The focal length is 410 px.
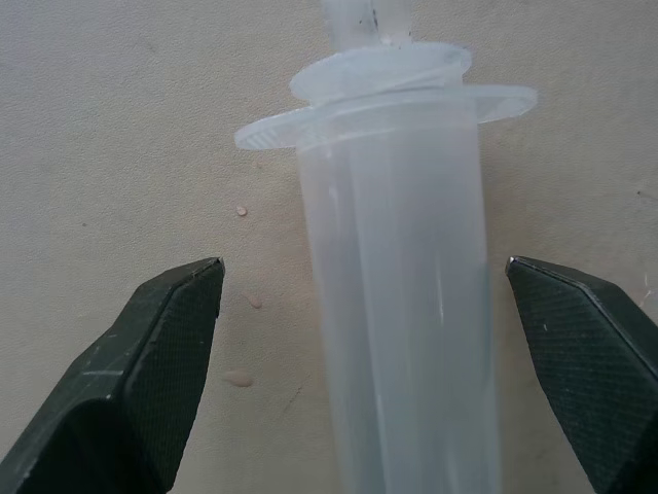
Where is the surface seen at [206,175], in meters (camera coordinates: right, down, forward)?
(-0.034, -0.020, 0.110)

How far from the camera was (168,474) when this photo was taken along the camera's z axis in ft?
0.219

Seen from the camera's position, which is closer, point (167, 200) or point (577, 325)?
point (577, 325)

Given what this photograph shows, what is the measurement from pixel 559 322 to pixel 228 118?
0.092 metres

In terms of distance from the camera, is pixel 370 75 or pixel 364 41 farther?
pixel 364 41

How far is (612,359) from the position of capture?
0.209 feet

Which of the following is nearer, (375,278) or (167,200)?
(375,278)

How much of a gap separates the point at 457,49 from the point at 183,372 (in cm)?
8.4

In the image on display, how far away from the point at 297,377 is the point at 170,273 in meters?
0.046

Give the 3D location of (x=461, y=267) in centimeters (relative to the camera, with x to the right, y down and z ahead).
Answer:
(2.7, 0.4, 8.4)

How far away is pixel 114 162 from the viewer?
112mm

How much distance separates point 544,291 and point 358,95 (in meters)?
0.055

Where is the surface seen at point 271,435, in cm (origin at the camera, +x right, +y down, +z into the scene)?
(-1.6, 5.1, 10.9)

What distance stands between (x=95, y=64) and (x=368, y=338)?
0.105 m

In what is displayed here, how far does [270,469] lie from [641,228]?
117mm

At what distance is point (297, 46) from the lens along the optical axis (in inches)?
4.14

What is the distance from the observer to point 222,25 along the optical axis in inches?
4.25

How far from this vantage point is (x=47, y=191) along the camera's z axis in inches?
4.49

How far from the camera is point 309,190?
0.095m

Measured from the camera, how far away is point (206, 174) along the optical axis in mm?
110

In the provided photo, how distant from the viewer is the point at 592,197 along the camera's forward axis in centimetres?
10.4
